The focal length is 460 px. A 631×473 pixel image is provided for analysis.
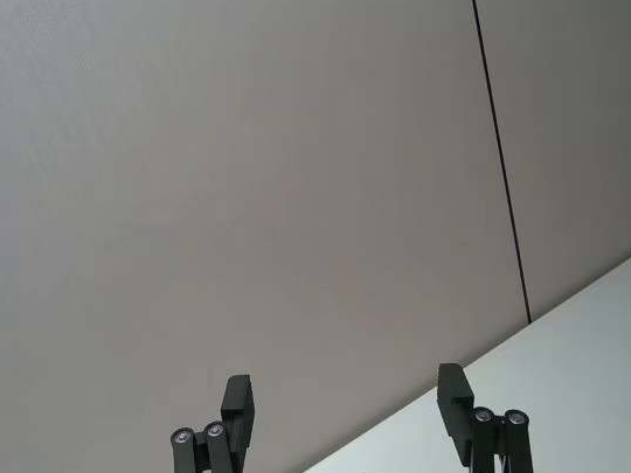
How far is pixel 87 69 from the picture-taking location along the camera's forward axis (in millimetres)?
291

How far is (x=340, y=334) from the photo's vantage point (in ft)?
1.322

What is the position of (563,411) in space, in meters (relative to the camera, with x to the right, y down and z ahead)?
(0.206, 0.145, 0.378)

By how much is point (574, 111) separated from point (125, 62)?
0.452 metres

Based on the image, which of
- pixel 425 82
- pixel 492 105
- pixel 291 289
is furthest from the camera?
pixel 492 105

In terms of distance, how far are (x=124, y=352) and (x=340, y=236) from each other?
187mm

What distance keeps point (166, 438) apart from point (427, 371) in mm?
247

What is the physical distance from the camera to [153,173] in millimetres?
318

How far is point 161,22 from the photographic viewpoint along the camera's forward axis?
0.307 meters

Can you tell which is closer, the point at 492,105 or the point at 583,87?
the point at 492,105

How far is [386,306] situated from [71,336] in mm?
254

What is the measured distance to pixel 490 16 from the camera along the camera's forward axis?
16.82 inches

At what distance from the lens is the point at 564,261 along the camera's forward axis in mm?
524

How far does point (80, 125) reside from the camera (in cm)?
29.4

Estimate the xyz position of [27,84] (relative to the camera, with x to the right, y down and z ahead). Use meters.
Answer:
(-0.176, -0.093, 0.279)

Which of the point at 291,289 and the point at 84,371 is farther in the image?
the point at 291,289

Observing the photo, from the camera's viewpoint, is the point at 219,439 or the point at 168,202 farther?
the point at 168,202

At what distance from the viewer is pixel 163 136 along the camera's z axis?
31.8 centimetres

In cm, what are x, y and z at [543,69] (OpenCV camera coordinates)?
(23.6, -17.2, 46.6)

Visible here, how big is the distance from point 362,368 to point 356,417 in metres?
0.046

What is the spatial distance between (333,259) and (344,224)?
0.101ft

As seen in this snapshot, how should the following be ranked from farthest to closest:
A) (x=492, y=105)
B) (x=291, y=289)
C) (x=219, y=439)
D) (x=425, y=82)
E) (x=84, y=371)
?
(x=492, y=105) > (x=425, y=82) > (x=291, y=289) > (x=84, y=371) > (x=219, y=439)

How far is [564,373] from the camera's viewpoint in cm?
41.8
